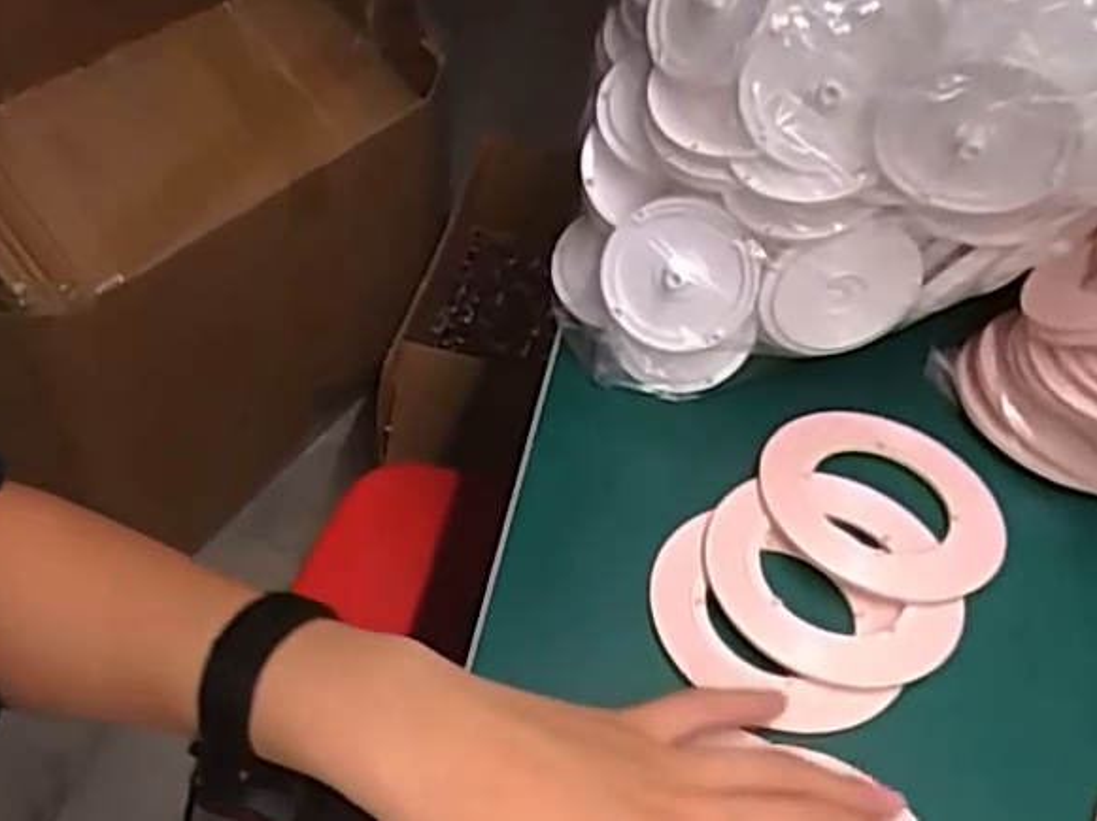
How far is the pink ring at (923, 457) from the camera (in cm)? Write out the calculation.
Endpoints: (764, 447), (1001, 565)
True size ≈ 11.6 cm
Size in pixels = √((1001 − 764)² + (565 − 447)²) = 265 px
Focal length ≈ 1080 px
Depth = focal length × true size ÷ size in pixels = 1080 × 11.6 ÷ 265 = 47.3 cm
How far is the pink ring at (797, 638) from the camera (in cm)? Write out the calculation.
Endpoints: (707, 528), (942, 665)
True size ≈ 11.3 cm
Size in pixels = √((942 − 707)² + (665 − 528)²) = 272 px
Depth = focal length × true size ÷ size in pixels = 1080 × 11.3 ÷ 272 = 44.9 cm
